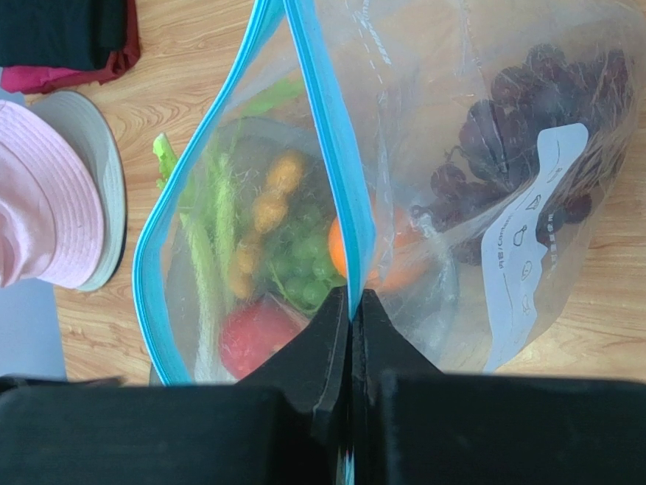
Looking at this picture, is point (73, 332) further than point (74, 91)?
Yes

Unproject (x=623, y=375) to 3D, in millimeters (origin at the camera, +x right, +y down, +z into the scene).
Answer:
(203, 90, 307)

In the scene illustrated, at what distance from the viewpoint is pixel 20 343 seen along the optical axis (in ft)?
2.53

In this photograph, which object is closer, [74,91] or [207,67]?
[207,67]

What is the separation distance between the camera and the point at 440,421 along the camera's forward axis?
0.03 metres

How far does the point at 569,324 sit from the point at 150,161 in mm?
474

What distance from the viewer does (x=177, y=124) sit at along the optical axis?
0.53m

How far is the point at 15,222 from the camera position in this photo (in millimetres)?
549

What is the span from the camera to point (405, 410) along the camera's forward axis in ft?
0.11

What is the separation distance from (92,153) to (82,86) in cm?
9.6

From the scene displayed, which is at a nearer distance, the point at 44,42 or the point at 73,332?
the point at 44,42

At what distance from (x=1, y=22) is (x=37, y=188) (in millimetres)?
245

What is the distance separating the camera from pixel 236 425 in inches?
1.31

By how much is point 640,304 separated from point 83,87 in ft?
2.15

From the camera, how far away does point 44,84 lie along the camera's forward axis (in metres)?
0.64

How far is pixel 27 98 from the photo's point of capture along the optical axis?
69.8 centimetres

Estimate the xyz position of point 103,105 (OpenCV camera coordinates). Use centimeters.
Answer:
(-27.3, -17.1, 60.7)

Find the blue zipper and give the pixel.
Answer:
[328, 121]
